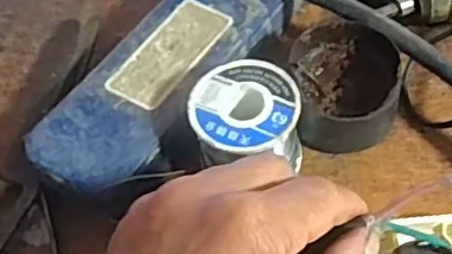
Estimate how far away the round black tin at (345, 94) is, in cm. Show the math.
Opposite edges: (342, 19), (342, 153)
Actual size ≈ 7.2 cm
Size in pixels = 153 - 19 = 134 px
Focal length ≈ 670 px
Distance from the camera = focal length · actual size / size in pixels = 670 · 7.2 / 134 = 36.0 cm
